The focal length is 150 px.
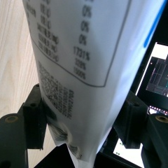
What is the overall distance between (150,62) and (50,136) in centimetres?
143.5

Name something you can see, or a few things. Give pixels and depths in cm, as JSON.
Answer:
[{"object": "printed white bag", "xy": [74, 52], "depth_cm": 5.0}]

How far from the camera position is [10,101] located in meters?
0.232

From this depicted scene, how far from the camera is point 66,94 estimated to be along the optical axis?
2.51 inches

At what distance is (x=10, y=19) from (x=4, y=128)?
17.0 cm

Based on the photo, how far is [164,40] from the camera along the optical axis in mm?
1551

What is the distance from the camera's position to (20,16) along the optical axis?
0.644 ft

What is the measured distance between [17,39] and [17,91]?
85mm

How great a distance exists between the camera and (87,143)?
0.077 m

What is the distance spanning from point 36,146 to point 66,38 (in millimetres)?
61

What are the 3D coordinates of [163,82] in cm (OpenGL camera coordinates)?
(78.2, 1.7, -161.9)

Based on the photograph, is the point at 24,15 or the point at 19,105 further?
the point at 19,105

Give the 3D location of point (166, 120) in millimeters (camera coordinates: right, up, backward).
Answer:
(37, -17, -74)

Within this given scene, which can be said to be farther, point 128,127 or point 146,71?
point 146,71

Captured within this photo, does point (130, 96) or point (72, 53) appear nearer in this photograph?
point (72, 53)

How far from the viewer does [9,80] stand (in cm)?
21.4

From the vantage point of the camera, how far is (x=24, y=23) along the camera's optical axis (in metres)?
0.208

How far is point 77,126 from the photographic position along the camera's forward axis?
72 mm
